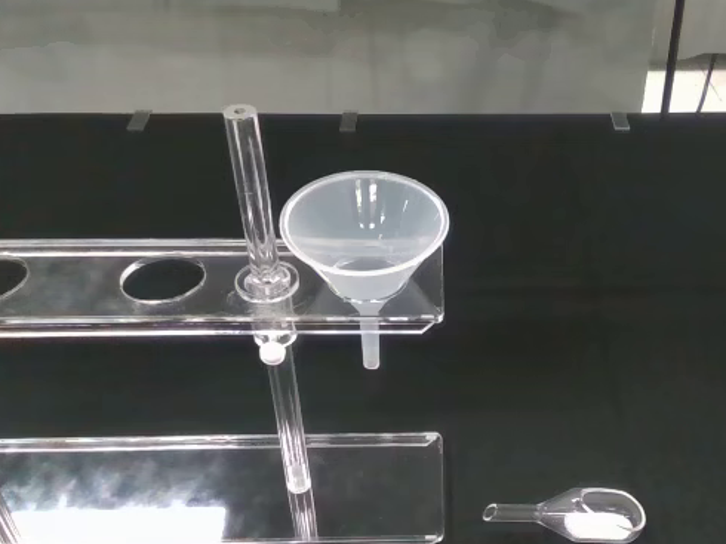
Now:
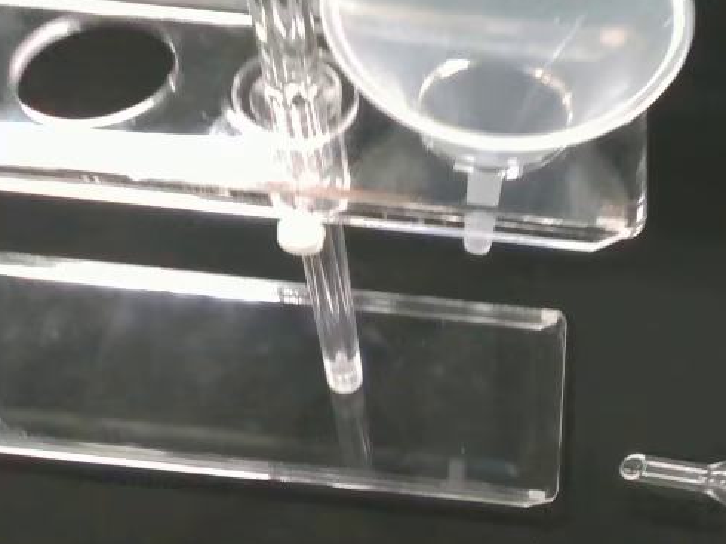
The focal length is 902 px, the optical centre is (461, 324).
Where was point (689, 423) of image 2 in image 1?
[527, 488]
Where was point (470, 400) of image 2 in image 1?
[383, 490]
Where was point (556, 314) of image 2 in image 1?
[435, 435]
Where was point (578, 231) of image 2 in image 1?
[413, 323]
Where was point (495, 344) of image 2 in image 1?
[397, 457]
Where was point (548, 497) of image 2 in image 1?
[438, 538]
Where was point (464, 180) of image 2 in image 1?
[357, 309]
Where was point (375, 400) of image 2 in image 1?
[320, 496]
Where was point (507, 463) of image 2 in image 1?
[410, 523]
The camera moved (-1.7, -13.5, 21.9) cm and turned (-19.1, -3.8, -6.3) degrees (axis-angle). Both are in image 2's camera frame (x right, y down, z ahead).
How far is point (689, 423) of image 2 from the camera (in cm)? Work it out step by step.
Match in image 1: (527, 488)
Lens distortion: small
With the camera's turn undone = (527, 488) rotated by (19.1, 3.8, 6.3) degrees = (586, 195)
Disparity in y = 195 - 423 = -228 px
Pixels from centre = 195 - 324 = -129 px
Depth = (focal length × move down - pixels from centre × move ahead) / disparity = (902 × (-13.5) - (-129) × 21.9) / (-228) = (-12177 - (-2825.1)) / (-228) = -9351.9 / (-228) = 41.0 cm
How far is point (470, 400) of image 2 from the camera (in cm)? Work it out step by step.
Match in image 1: (383, 490)
Lens distortion: small
With the camera's turn undone = (383, 490) rotated by (19.1, 3.8, 6.3) degrees = (443, 181)
Disparity in y = 181 - 400 = -219 px
Pixels from centre = 181 - 324 = -143 px
Depth = (focal length × move down - pixels from centre × move ahead) / disparity = (902 × (-13.5) - (-143) × 21.9) / (-219) = (-12177 - (-3131.7)) / (-219) = -9045.3 / (-219) = 41.3 cm
